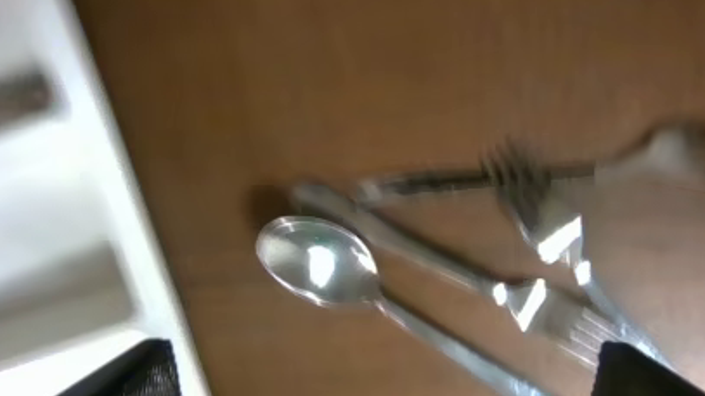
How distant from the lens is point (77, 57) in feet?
0.830

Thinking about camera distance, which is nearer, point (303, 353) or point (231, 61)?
point (231, 61)

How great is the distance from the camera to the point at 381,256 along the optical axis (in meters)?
0.301

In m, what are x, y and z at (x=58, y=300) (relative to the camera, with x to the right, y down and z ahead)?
(-0.165, 0.057, 0.327)

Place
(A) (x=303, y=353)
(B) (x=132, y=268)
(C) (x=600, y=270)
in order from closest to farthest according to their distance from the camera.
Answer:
1. (B) (x=132, y=268)
2. (C) (x=600, y=270)
3. (A) (x=303, y=353)

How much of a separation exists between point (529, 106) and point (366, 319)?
14.2 cm

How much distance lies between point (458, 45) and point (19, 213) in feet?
0.840

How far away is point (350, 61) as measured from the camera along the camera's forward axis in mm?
286

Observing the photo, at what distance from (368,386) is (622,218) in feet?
0.533

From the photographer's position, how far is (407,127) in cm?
28.8

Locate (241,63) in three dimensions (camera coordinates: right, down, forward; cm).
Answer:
(-5.8, -7.1, 29.3)

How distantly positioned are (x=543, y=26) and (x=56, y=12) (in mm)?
228

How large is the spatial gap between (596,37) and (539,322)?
0.492 ft

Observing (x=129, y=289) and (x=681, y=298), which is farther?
(x=129, y=289)

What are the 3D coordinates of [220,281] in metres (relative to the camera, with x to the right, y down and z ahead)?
(-0.071, 0.045, 0.315)

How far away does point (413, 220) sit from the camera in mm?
296

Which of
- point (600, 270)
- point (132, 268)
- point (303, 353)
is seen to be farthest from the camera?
point (303, 353)

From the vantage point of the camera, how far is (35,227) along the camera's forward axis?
0.321 meters

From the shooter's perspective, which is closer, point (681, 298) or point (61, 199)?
point (681, 298)

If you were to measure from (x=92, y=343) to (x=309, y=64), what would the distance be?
176 mm

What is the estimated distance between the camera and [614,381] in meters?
0.087

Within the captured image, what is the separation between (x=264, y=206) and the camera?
1.001ft

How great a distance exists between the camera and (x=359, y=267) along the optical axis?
299 millimetres
